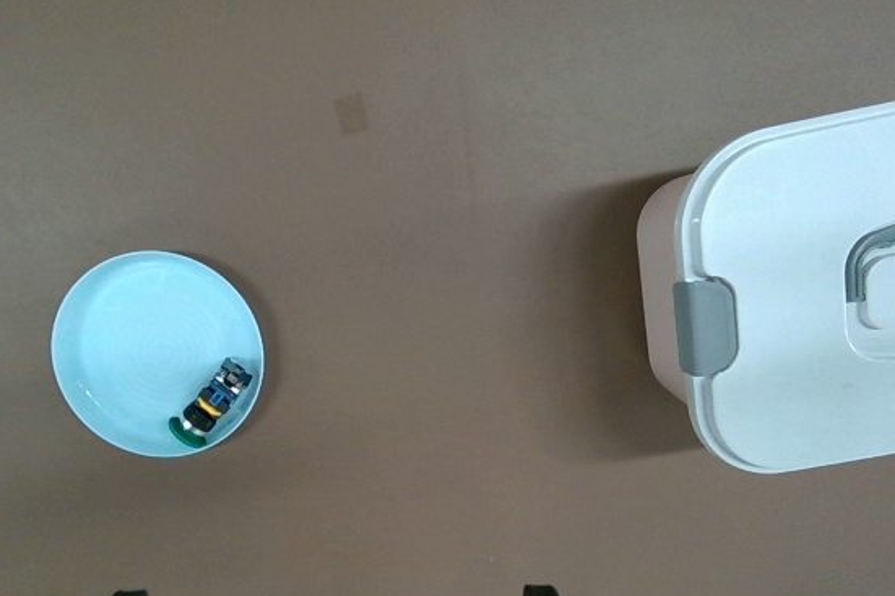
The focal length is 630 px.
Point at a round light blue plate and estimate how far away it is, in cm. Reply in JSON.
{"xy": [150, 325], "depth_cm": 56.4}
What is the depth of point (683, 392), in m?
0.461
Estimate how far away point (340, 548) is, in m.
0.612
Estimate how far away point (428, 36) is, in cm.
52.0
